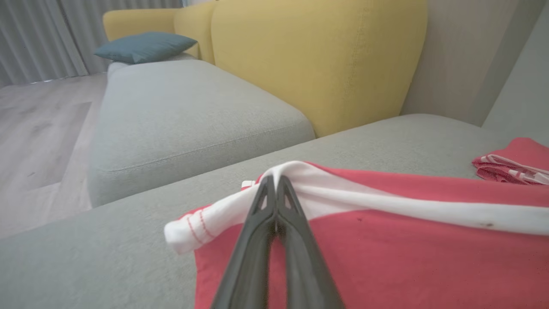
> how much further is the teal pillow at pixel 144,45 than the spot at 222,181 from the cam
0.935 metres
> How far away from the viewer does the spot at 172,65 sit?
1.117 metres
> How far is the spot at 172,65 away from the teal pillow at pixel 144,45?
0.329 metres
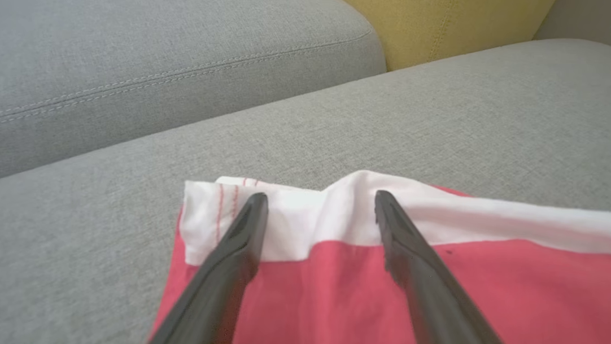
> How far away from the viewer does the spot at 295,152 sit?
0.155 metres
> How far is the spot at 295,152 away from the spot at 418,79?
0.136 metres
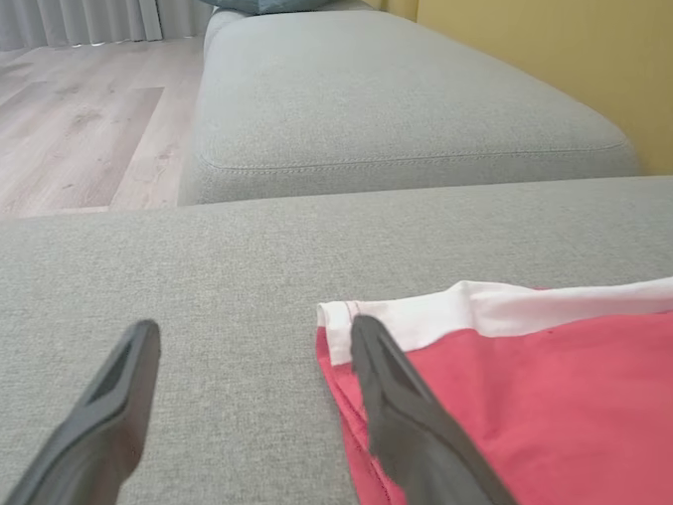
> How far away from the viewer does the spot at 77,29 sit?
3.185 metres
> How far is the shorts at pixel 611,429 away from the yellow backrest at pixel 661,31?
0.664 metres
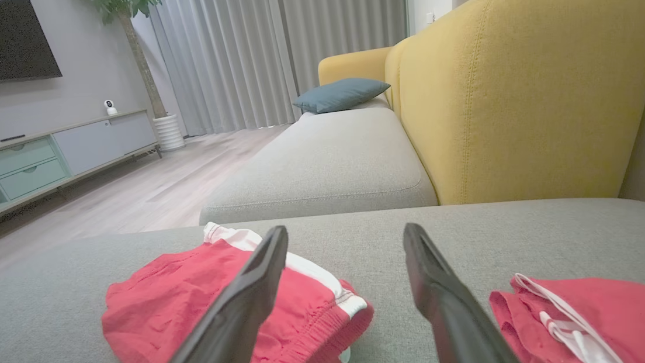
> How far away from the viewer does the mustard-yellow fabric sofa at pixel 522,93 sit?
0.439 metres
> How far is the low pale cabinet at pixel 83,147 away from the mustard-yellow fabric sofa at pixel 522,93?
2.861 metres
